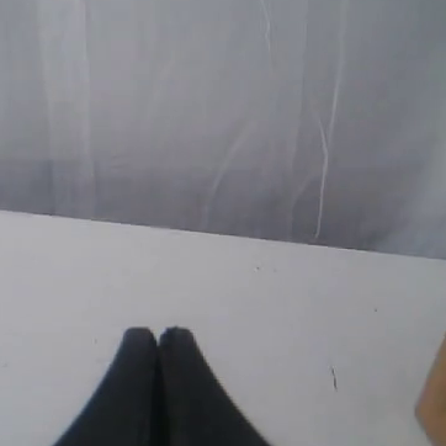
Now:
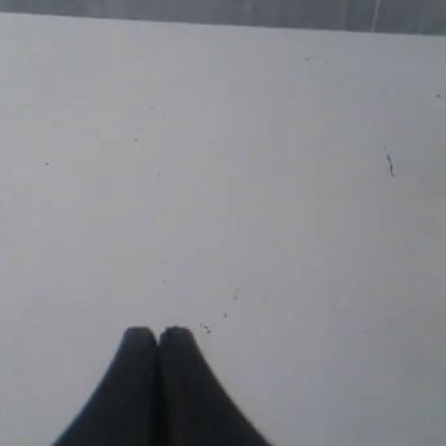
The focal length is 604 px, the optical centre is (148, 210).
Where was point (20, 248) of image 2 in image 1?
out of view
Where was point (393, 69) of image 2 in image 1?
[334, 283]
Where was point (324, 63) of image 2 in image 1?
[273, 273]
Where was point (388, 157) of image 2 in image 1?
[333, 371]
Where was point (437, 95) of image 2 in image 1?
[375, 310]
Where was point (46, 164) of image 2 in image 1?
[9, 366]
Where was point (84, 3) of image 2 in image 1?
[56, 202]
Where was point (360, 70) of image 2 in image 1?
[305, 282]
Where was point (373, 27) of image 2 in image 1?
[316, 239]
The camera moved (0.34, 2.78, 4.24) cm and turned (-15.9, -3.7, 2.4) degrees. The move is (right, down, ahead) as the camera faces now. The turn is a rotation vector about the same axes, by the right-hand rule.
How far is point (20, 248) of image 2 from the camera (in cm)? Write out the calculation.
In image 1: out of view, so can't triangulate
Depth ≈ 42.8 cm
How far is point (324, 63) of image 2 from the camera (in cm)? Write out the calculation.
In image 1: (273, 273)
Lens distortion: small
With the camera's turn undone = (273, 273) rotated by (15.9, 3.7, -2.4) degrees = (315, 97)
Parallax in y = 97 - 63 = 34 px
Pixels from centre = 97 - 210 = -113 px
Depth = (focal length * move down - pixels from centre * move ahead) / parallax = (604 * 2.78 - (-113) * 4.24) / 34 = (1679.12 - (-479.12)) / 34 = 2158.24 / 34 = 63.5 cm
